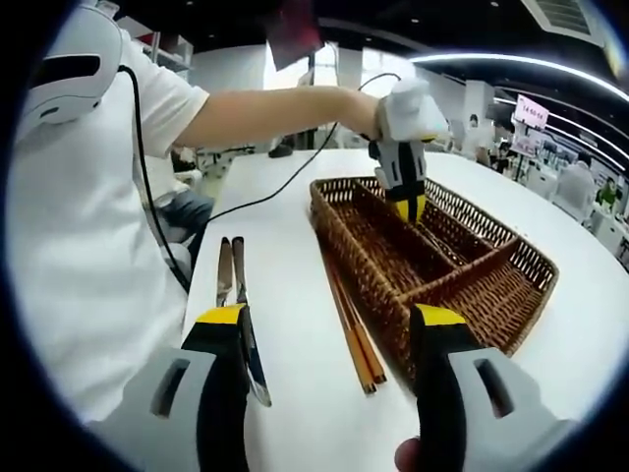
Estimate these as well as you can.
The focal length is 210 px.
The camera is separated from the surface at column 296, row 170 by 58.0 cm.
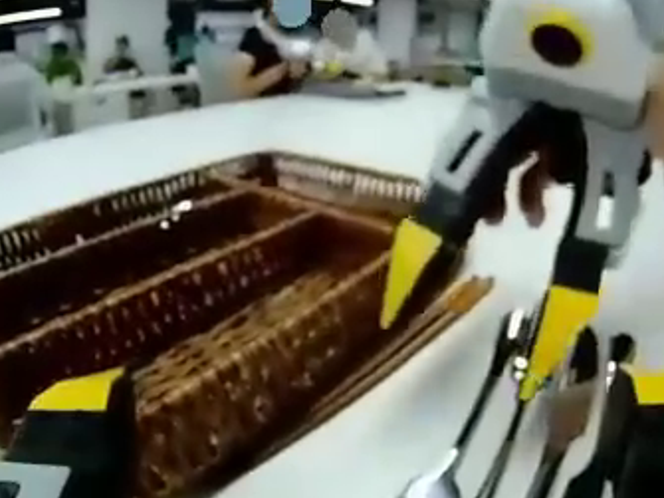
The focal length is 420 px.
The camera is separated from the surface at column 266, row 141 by 70.8 cm.
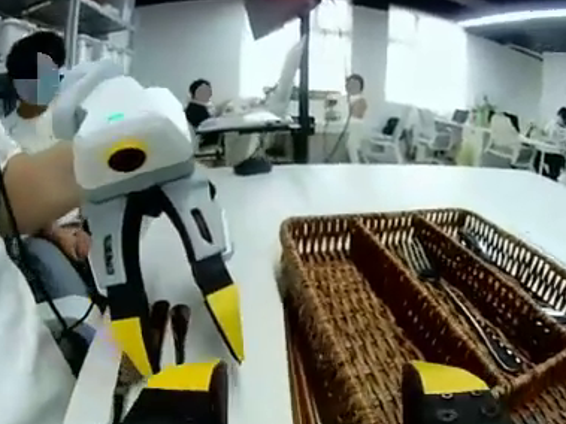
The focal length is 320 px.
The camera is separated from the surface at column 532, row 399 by 13.4 cm.
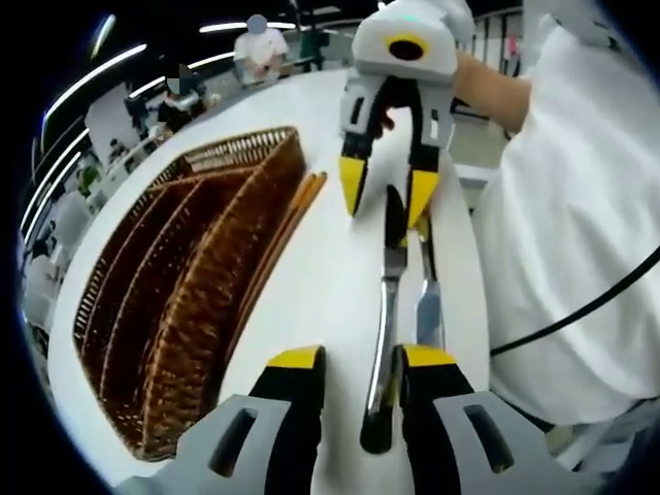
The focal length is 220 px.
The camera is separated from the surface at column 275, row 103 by 54.4 cm.
